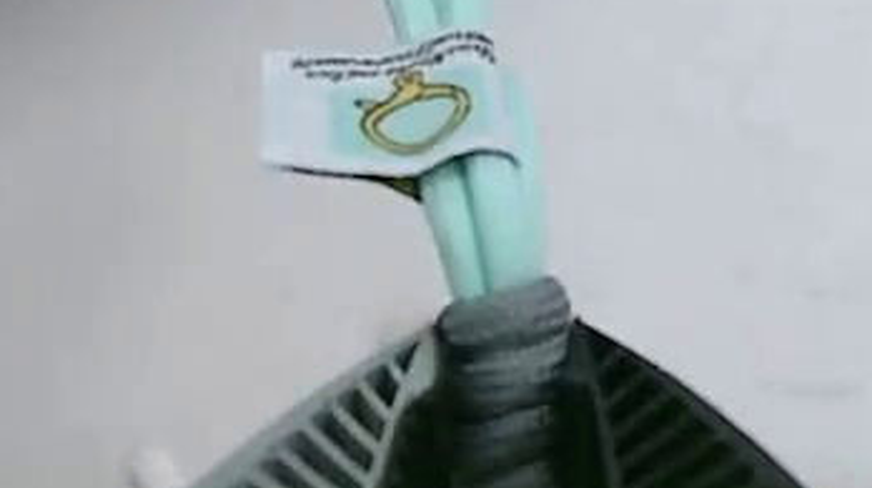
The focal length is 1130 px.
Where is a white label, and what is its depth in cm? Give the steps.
Location: (397, 113)
Opposite edges: (267, 124), (501, 95)
Span in pixels = sqrt((501 - 267)^2 + (124 - 95)^2) = 236 px
True span: about 2.9 cm
Depth = focal length * true span / span in pixels = 1130 * 2.9 / 236 = 13.9 cm
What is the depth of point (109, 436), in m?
0.327
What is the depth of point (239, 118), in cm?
35.9
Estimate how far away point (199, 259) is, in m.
0.344
